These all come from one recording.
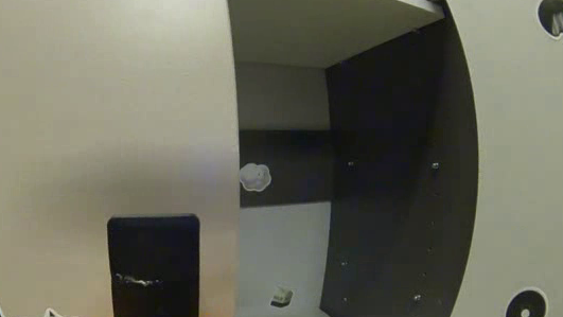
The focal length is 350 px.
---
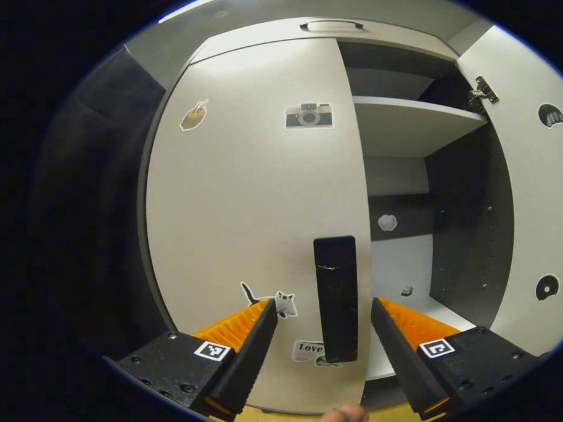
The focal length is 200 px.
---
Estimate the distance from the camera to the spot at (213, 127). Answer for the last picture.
approx. 19.8cm

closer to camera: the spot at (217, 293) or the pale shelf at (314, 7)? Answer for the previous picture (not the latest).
the spot at (217, 293)

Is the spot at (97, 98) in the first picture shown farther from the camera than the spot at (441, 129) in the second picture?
no

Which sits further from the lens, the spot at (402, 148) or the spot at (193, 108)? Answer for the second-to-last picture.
the spot at (402, 148)

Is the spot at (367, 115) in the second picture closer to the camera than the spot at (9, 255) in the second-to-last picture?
no

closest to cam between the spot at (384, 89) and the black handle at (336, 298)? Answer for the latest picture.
the black handle at (336, 298)

